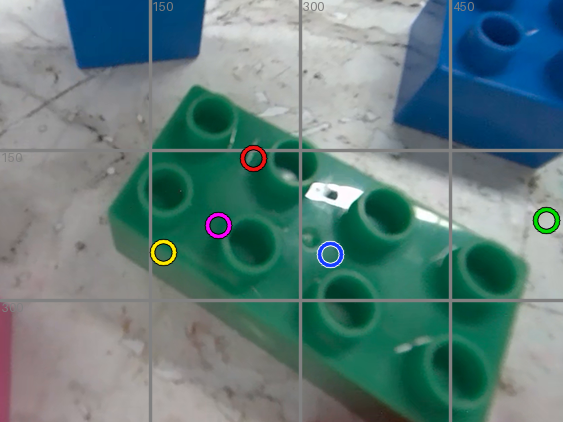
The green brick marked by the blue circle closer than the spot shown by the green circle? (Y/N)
Y.
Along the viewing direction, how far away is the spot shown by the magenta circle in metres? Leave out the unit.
0.079
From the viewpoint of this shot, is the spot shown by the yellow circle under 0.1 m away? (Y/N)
Y.
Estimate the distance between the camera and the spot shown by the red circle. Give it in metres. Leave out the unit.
0.085
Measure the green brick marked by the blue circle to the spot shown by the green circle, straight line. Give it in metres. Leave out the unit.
0.058
